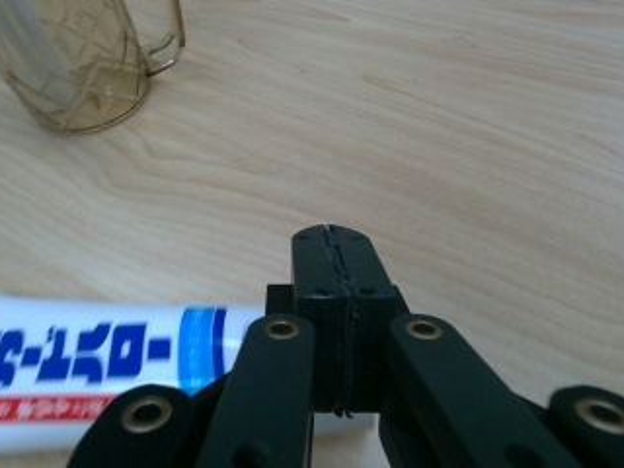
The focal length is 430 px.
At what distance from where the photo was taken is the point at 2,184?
0.210m

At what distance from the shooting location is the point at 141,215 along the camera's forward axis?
195 mm

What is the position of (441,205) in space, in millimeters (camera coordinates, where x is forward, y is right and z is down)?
(192, 58, -13)

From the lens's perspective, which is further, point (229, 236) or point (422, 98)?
point (422, 98)

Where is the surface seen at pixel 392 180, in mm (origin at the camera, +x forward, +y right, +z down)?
(202, 38, -25)

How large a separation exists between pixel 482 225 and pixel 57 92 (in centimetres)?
21.6

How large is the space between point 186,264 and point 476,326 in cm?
11.8

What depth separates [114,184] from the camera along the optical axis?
0.207 m

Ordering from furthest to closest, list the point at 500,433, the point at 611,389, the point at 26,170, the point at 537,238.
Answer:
1. the point at 26,170
2. the point at 537,238
3. the point at 611,389
4. the point at 500,433

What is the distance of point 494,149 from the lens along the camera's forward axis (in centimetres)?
21.1

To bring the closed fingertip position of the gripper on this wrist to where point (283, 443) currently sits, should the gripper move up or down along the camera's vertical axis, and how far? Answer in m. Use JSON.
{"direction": "down", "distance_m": 0.017}

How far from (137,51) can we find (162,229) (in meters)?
0.111

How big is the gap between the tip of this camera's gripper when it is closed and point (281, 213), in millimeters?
83

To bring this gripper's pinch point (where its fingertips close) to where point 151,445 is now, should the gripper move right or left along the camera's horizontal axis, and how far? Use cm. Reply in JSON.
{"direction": "left", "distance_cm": 2.3}

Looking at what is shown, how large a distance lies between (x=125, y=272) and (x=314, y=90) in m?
0.143

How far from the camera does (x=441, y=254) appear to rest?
17.8 centimetres

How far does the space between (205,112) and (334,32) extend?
10.6 cm

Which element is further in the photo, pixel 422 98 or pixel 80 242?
pixel 422 98

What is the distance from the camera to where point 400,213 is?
191 mm

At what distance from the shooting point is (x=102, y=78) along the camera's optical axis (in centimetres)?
21.7

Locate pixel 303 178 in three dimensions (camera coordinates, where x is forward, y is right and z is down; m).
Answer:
(0.205, -0.004, -0.027)

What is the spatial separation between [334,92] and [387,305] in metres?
0.189

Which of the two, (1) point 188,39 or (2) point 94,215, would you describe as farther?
(1) point 188,39

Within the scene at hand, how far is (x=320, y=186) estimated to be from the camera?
201 mm

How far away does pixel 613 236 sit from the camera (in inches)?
7.10

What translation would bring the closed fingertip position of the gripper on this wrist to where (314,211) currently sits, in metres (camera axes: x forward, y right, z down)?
(0.080, -0.002, -0.017)

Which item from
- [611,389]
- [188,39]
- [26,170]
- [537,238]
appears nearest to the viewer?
[611,389]
